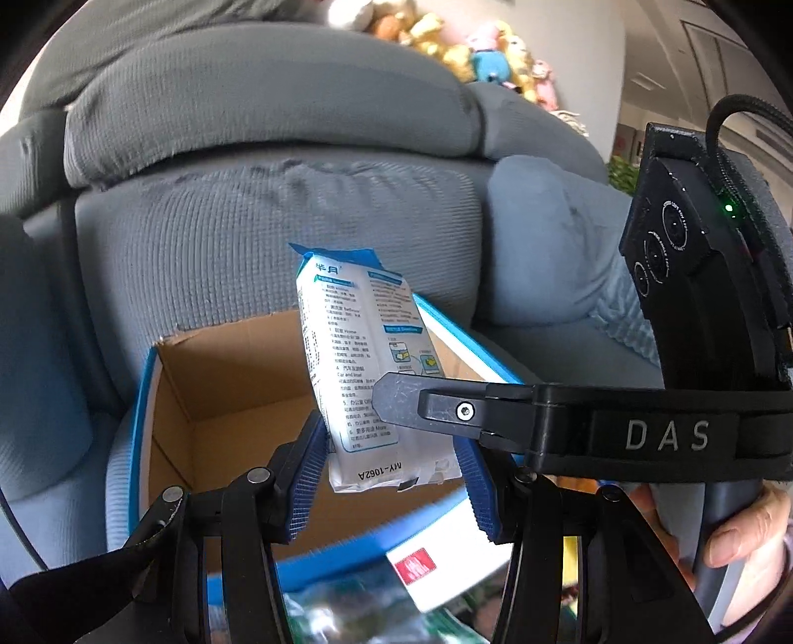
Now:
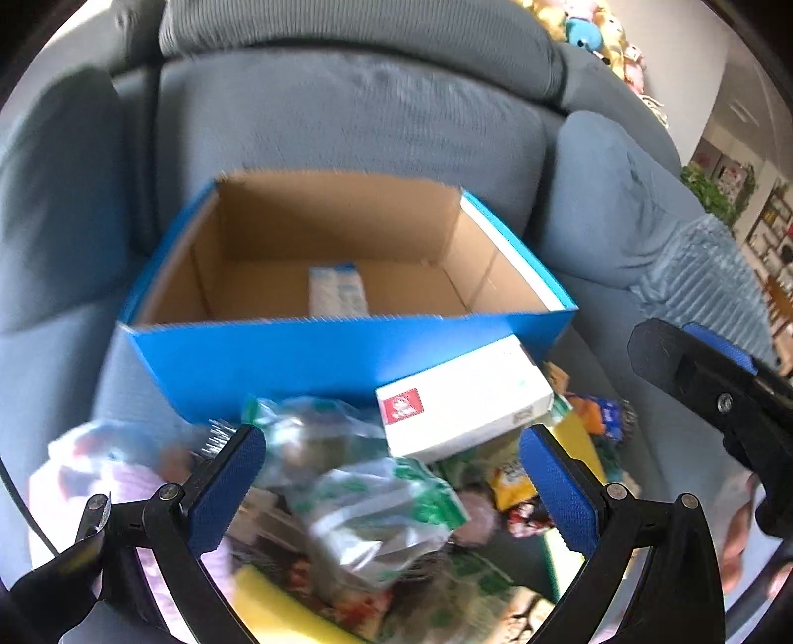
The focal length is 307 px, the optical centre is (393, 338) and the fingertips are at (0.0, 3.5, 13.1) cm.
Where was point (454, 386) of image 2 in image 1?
[458, 540]
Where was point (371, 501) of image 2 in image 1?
out of view
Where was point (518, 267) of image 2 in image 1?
[477, 370]
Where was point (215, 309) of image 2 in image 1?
[193, 481]
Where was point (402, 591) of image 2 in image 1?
out of view
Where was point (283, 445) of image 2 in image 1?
[324, 631]
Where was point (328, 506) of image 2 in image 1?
out of view
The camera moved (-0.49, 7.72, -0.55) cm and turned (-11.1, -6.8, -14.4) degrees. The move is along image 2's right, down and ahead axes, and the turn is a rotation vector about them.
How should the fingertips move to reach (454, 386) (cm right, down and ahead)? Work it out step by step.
In image 1: (458, 540)
Lens distortion: too large to triangulate
Depth by eye ≈ 19.4 cm
Right of the camera ≈ 4.0 cm
Down from the camera ≈ 3.1 cm
From the fingertips = (right, down, depth) − fingertips = (4.0, 3.1, 19.4) − (0.0, 3.5, 13.1) = (4.0, -0.4, 6.3) cm
If I closed now, would that point be between the fingertips? no
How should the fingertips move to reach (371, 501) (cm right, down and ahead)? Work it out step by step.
In image 1: out of view, so can't triangulate
Depth by eye ≈ 13.6 cm
Right of the camera ≈ -1.1 cm
Down from the camera ≈ 8.1 cm
From the fingertips = (right, down, depth) − fingertips = (-1.1, 8.1, 13.6) − (0.0, 3.5, 13.1) = (-1.1, 4.6, 0.5) cm
If I closed now, would that point be between the fingertips? no
